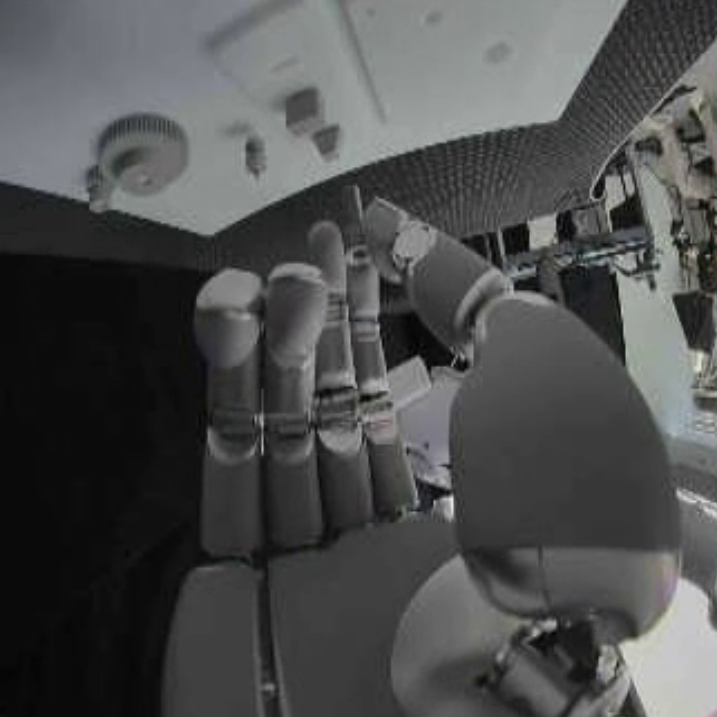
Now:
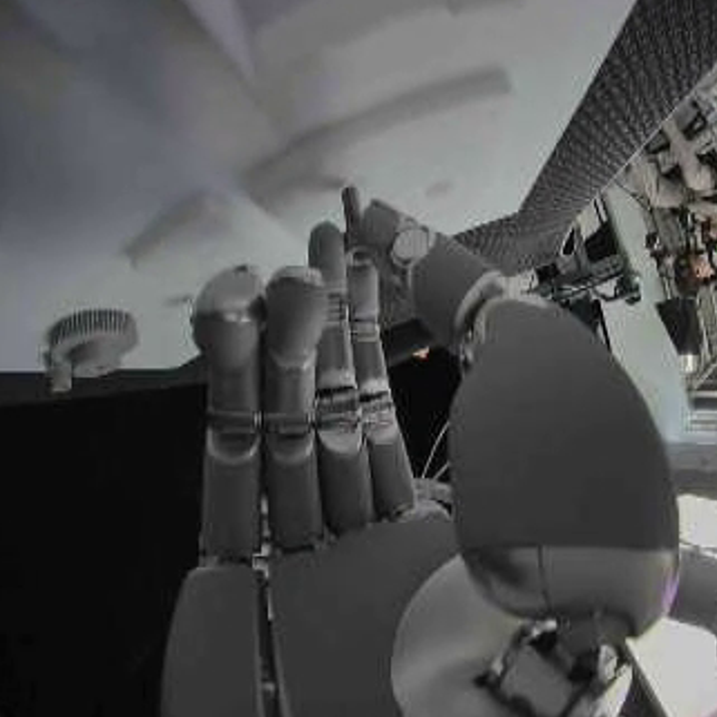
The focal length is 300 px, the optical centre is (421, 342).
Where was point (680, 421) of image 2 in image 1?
[682, 418]
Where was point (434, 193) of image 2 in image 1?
[490, 58]
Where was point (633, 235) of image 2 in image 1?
[658, 217]
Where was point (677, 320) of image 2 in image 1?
[692, 315]
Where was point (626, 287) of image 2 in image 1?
[648, 261]
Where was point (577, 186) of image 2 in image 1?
[614, 110]
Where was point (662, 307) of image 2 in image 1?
[678, 298]
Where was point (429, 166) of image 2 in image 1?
[491, 25]
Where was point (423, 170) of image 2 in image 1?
[485, 29]
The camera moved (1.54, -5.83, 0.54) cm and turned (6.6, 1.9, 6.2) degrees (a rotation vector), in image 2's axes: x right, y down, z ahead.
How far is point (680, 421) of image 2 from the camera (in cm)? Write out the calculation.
In image 1: (682, 418)
Lens distortion: too large to triangulate
Depth ≈ 273.3 cm
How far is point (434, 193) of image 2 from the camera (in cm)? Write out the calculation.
In image 1: (490, 58)
Lens distortion: too large to triangulate
Depth ≈ 16.9 cm
